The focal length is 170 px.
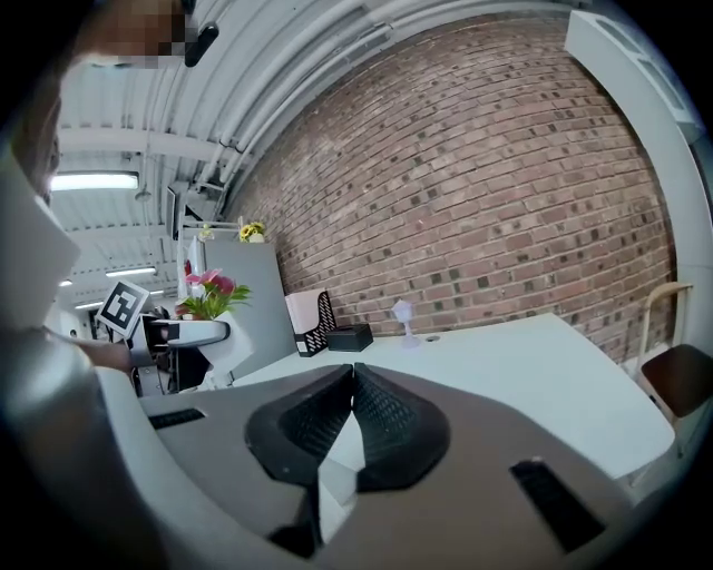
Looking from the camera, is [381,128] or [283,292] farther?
[283,292]

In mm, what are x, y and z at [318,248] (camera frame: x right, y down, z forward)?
(-245, -214, 1038)

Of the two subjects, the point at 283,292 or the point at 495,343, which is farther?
the point at 283,292

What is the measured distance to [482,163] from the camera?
507 mm

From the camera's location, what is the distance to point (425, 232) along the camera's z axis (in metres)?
0.69

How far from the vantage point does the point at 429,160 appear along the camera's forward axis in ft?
2.05

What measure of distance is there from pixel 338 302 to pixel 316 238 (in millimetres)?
423

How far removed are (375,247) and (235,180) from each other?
2.24 metres

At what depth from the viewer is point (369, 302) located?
2.879 feet

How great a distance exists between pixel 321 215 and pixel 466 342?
1.00 metres

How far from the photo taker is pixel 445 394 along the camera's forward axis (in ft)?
0.21

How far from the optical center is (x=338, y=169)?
892mm

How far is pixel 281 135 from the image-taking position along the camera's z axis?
1193mm

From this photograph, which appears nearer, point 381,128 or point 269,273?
point 381,128

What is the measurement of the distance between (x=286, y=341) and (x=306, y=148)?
140.2cm

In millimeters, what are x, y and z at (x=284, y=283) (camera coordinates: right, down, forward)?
(-575, 6, 1282)

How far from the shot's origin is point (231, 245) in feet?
3.01

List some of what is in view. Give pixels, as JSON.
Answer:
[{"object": "table", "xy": [523, 367]}, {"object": "flower pot", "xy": [211, 317]}]
